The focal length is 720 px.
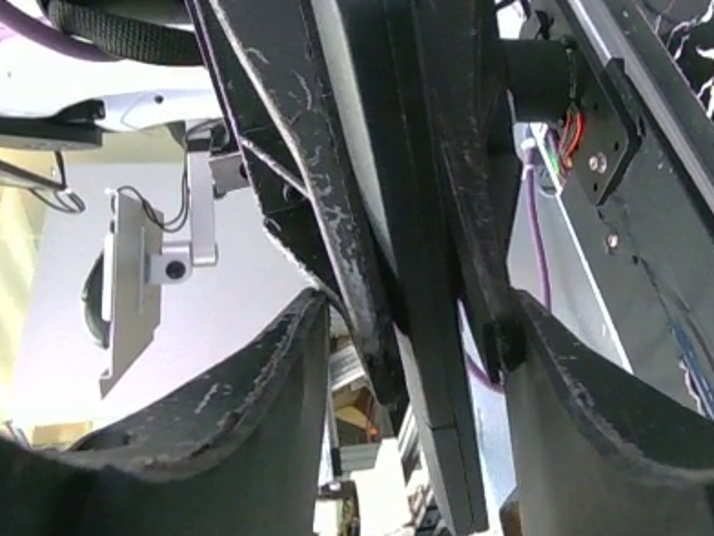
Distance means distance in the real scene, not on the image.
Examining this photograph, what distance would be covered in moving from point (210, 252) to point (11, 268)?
9.957 feet

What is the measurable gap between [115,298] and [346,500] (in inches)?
22.37

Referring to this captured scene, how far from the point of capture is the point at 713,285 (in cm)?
38.0

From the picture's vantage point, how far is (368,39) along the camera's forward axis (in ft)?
0.279

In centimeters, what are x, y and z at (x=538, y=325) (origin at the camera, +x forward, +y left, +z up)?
(11.4, -2.9, -0.9)

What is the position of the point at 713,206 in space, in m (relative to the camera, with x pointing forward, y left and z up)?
(0.382, -0.200, 0.034)

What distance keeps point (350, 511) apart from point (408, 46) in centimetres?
111.2

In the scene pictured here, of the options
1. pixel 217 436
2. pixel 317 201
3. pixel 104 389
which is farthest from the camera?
pixel 104 389

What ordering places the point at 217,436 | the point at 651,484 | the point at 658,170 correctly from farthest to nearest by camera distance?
1. the point at 658,170
2. the point at 217,436
3. the point at 651,484

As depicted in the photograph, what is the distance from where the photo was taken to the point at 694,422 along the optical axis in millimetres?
76

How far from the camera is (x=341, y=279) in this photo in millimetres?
115

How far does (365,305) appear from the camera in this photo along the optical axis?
113 mm

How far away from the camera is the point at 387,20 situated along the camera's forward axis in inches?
3.30

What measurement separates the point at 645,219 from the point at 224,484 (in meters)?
0.424

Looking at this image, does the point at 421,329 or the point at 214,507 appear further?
the point at 421,329

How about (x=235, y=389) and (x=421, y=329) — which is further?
(x=421, y=329)

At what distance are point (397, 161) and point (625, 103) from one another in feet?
1.338

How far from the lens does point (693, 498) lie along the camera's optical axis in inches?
1.81

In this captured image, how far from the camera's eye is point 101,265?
2.341 ft

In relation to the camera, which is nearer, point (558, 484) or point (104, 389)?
point (558, 484)

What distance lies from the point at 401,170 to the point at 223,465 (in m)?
0.048

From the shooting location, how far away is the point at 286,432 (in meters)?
0.093

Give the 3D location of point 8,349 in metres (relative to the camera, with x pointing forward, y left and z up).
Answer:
(3.880, 1.781, -0.406)
